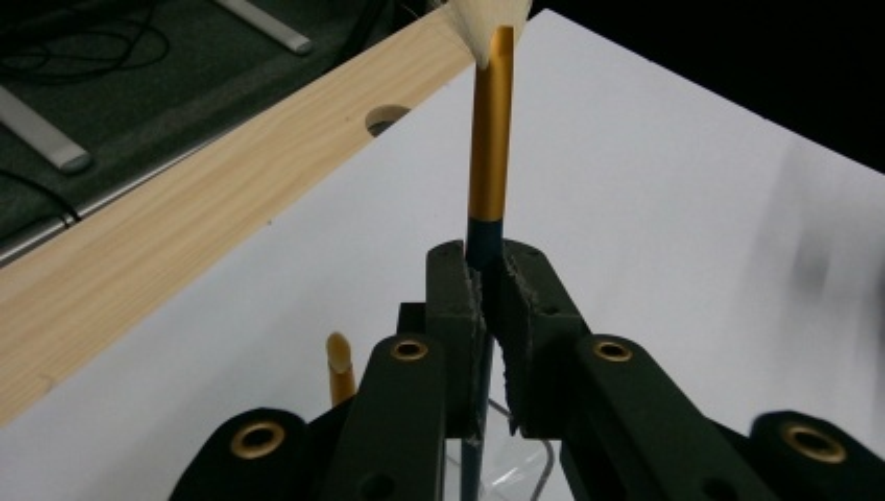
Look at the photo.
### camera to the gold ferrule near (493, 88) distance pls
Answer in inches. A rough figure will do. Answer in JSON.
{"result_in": 3}

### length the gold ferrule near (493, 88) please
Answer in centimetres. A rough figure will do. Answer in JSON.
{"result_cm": 4}

